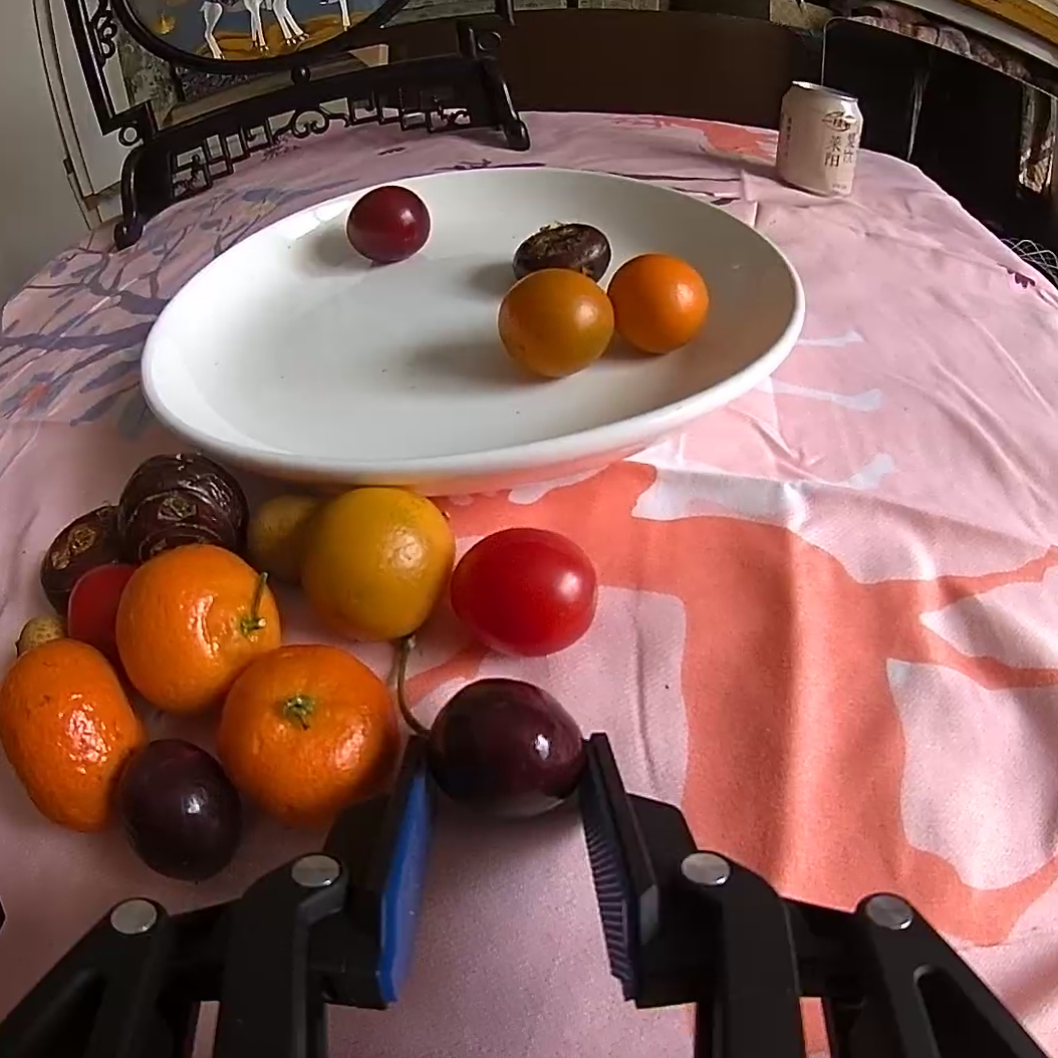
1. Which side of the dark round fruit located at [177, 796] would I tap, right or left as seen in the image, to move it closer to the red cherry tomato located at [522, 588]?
Left.
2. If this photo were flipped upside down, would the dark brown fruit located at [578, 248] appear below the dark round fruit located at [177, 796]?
Yes.
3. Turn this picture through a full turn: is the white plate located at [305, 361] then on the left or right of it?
Left.
